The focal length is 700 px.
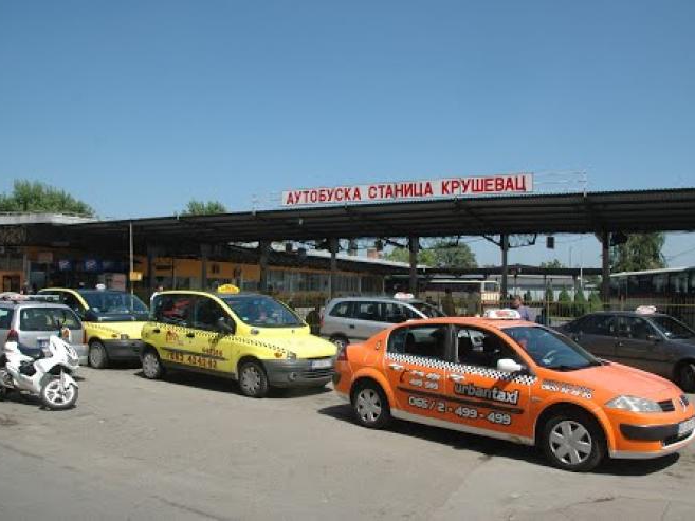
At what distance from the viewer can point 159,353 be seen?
13407 mm

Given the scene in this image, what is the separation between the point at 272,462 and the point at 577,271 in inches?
2360

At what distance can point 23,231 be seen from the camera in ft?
118

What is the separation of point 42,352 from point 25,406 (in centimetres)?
85

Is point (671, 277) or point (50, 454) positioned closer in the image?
point (50, 454)

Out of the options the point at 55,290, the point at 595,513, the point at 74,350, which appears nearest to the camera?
the point at 595,513

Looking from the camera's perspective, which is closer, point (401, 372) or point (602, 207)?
point (401, 372)

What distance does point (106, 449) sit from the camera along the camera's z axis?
26.0 feet

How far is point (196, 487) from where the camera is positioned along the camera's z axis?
640cm

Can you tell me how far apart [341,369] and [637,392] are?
12.9 ft

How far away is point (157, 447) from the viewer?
8008 mm

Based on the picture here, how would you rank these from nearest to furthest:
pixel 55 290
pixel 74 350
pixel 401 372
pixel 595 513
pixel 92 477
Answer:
pixel 595 513 → pixel 92 477 → pixel 401 372 → pixel 74 350 → pixel 55 290

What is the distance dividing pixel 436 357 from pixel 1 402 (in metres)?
7.12

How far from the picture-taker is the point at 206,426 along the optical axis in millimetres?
9224

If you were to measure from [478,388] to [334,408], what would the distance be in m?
3.35

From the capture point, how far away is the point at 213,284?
1939 inches

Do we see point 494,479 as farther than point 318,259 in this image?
No

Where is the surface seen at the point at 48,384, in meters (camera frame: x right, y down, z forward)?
(-4.42, 1.83, 10.38)

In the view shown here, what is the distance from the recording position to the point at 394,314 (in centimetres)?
1661

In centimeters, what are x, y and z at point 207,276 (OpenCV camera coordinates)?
(-976, 111, 4891)

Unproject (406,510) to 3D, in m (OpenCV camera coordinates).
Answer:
(0.49, 2.08, 5.78)

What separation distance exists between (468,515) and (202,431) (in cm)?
427

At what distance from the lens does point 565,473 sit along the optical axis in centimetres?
701
